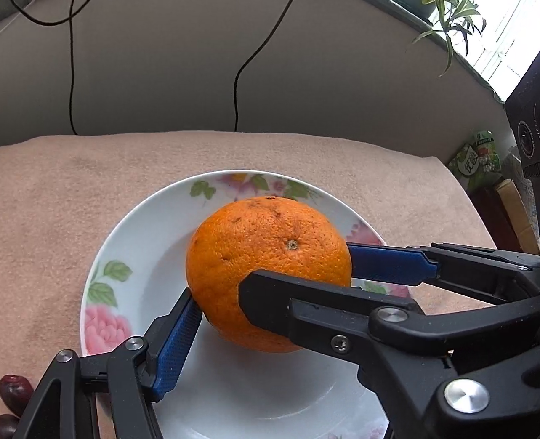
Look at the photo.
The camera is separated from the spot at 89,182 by 15 centimetres.
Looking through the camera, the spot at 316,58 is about 31 centimetres away.
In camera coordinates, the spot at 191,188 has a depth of 14 centimetres.
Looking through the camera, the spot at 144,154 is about 18 centimetres away.
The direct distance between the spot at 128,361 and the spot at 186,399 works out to 5 centimetres.
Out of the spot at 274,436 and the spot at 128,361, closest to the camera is the spot at 128,361.
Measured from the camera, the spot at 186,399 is 9 centimetres away.
